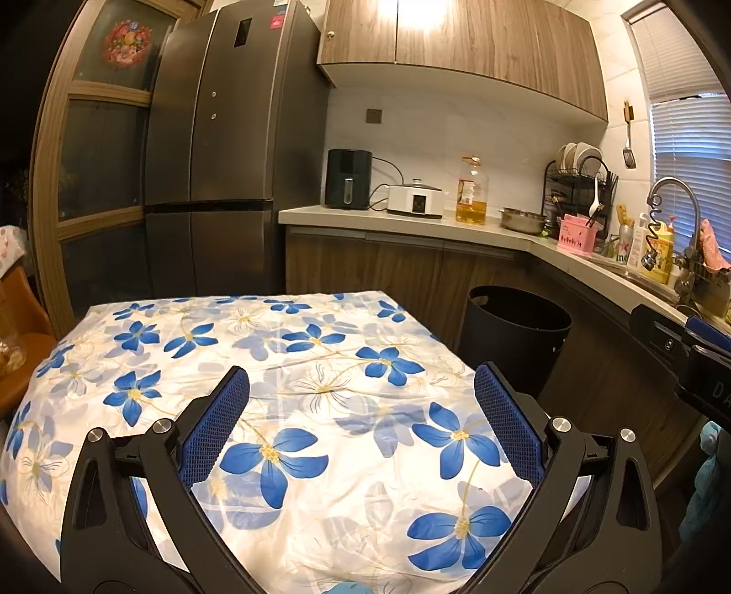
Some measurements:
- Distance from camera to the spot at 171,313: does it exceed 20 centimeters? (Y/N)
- Y
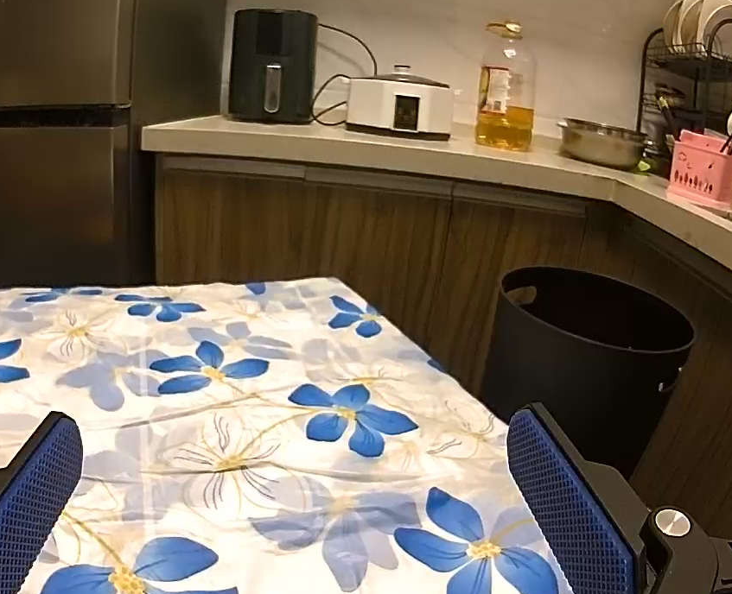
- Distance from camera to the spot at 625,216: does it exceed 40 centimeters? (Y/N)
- Y
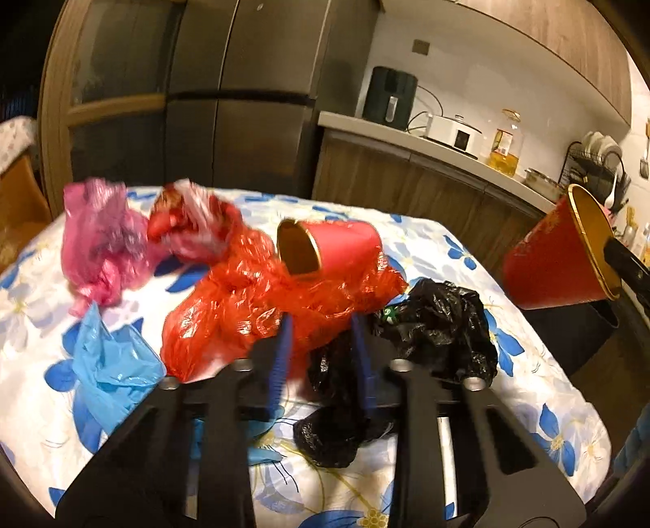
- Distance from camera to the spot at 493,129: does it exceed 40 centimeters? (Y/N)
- Y
